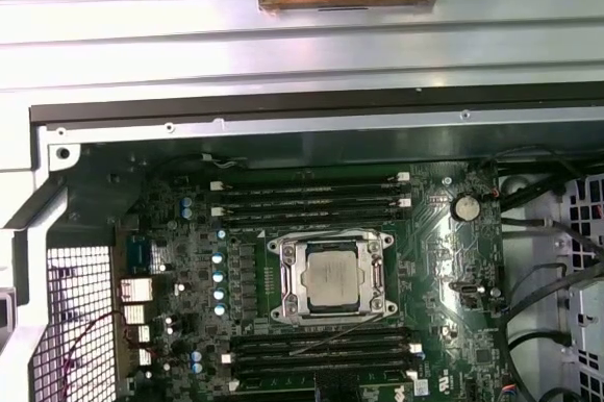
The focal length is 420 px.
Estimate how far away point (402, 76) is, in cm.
19.5
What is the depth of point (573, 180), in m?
0.343
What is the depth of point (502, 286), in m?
0.340
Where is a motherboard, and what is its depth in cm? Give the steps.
Pixel: (292, 275)
Edge pixels: (156, 306), (504, 298)
Span in pixels = √((504 - 156)² + (306 - 298)²) = 348 px
Physical span ≈ 28.6 cm
Depth = focal length · physical span / span in pixels = 420 · 28.6 / 348 = 34.5 cm
